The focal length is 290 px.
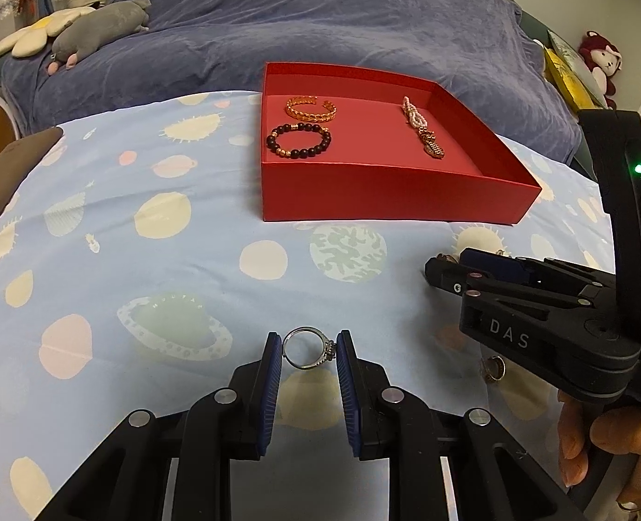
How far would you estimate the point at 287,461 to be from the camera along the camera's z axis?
110 mm

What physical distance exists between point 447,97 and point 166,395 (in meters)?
0.43

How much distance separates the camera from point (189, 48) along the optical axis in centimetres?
56.8

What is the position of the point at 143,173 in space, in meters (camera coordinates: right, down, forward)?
(-0.154, -0.077, 0.209)

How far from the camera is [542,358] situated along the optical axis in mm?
75

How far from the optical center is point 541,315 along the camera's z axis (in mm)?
86

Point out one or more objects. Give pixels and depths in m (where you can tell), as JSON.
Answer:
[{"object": "gold cuff", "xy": [312, 108], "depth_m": 0.313}, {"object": "silver ring", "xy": [309, 348]}, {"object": "dark bead bracelet", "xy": [299, 141]}, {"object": "red tray", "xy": [384, 196], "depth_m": 0.190}]

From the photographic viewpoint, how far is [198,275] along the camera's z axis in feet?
0.53

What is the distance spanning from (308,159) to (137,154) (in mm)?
170

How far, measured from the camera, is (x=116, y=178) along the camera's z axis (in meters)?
0.20

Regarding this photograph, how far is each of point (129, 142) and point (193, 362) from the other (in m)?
0.25

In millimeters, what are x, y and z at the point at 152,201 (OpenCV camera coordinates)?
(-129, -47, 192)

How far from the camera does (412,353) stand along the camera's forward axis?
0.15 m

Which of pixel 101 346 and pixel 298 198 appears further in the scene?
pixel 298 198

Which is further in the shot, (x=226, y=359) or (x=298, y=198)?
(x=298, y=198)

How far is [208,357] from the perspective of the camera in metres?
0.14

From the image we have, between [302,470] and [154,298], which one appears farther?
[154,298]

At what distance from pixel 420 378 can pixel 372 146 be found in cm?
22.5
